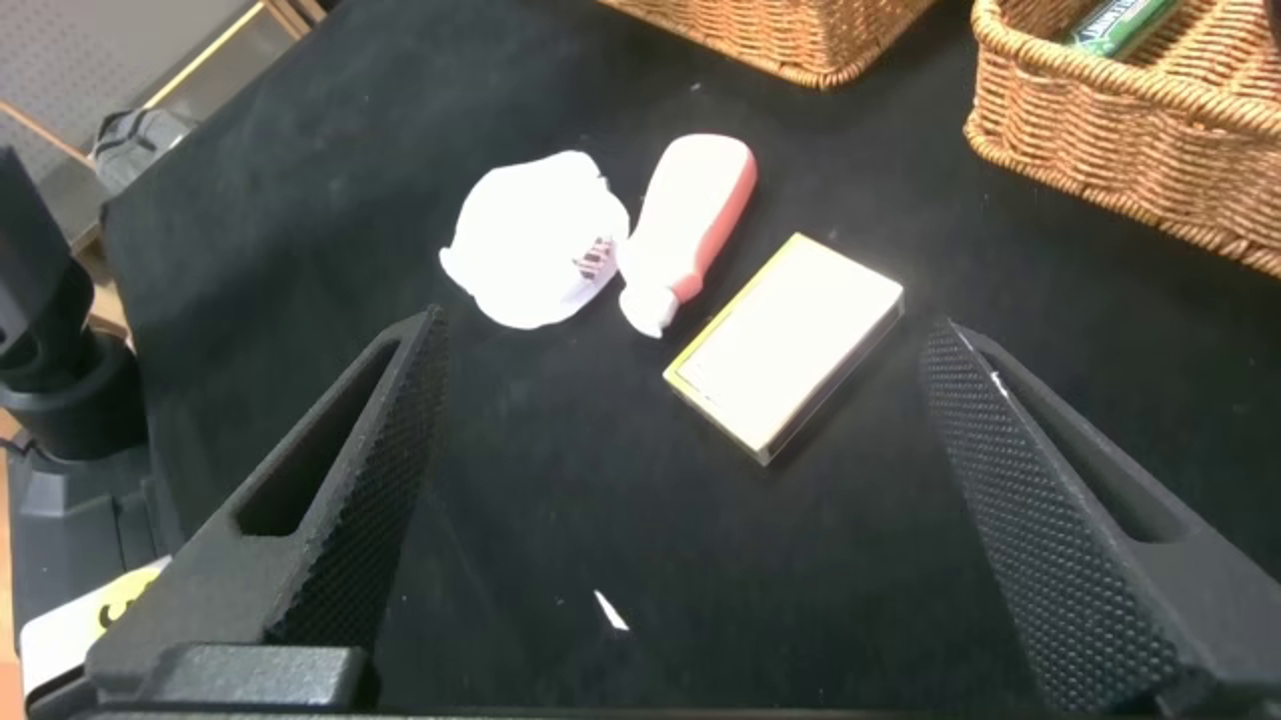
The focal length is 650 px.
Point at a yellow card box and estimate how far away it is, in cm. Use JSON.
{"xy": [811, 313], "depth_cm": 28.9}
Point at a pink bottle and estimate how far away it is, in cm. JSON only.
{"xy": [705, 177], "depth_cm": 33.7}
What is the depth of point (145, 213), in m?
0.633
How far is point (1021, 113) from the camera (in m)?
0.280
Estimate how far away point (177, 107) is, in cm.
220.3
